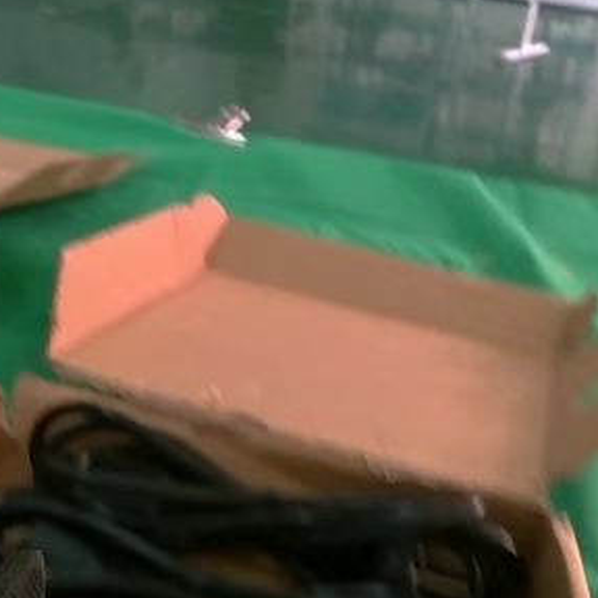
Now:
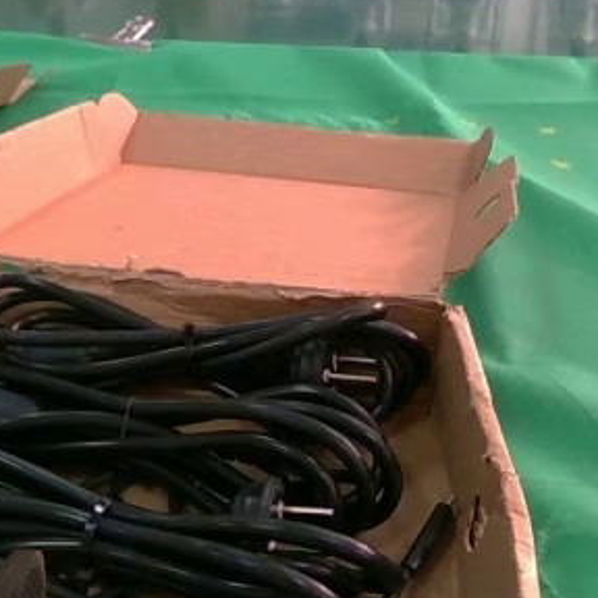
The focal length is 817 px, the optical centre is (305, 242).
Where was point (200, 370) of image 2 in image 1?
[277, 546]
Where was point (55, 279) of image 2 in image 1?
[133, 410]
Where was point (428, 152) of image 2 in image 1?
[527, 308]
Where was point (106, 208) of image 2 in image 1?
[189, 324]
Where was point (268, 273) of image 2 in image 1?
[353, 429]
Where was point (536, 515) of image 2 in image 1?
out of view
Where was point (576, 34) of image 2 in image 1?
out of view
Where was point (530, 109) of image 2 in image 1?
out of view
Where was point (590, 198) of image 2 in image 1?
out of view
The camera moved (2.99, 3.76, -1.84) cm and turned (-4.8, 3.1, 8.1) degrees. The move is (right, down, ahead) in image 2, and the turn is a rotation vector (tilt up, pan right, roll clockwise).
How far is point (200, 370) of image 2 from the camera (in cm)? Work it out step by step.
In image 1: (277, 546)
Lens distortion: small
Corrected for the turn = (277, 546) rotated by (4.8, -3.1, -8.1) degrees = (271, 475)
Disparity in y = 475 - 370 = 105 px
Pixels from centre = 475 - 242 = 233 px
Depth = (focal length · move down - pixels from centre · move ahead) / disparity = (817 · 3.76 - 233 · (-1.84)) / 105 = (3071.92 - (-428.72)) / 105 = 3500.64 / 105 = 33.3 cm
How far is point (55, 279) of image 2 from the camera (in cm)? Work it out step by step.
In image 1: (133, 410)
Lens distortion: small
Corrected for the turn = (133, 410) rotated by (4.8, -3.1, -8.1) degrees = (110, 367)
Disparity in y = 367 - 279 = 88 px
Pixels from centre = 367 - 242 = 125 px
Depth = (focal length · move down - pixels from centre · move ahead) / disparity = (817 · 3.76 - 125 · (-1.84)) / 88 = (3071.92 - (-230)) / 88 = 3301.92 / 88 = 37.5 cm
